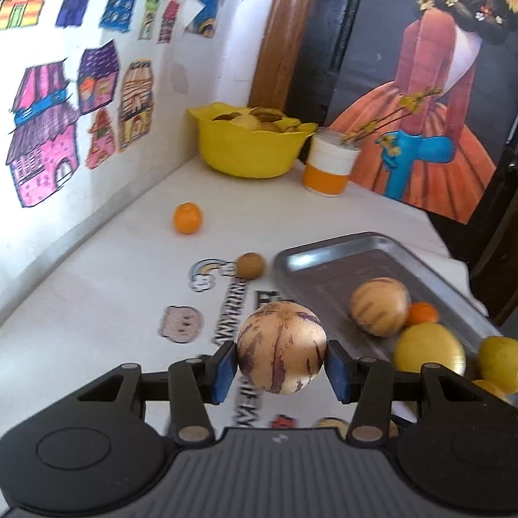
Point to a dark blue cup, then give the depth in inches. There isn't a dark blue cup in this view.
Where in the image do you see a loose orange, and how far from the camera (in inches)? x=187, y=217, 11.8 inches
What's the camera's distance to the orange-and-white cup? about 18.0 inches
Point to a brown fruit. x=251, y=264
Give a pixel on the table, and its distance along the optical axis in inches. x=79, y=295, 7.9 inches
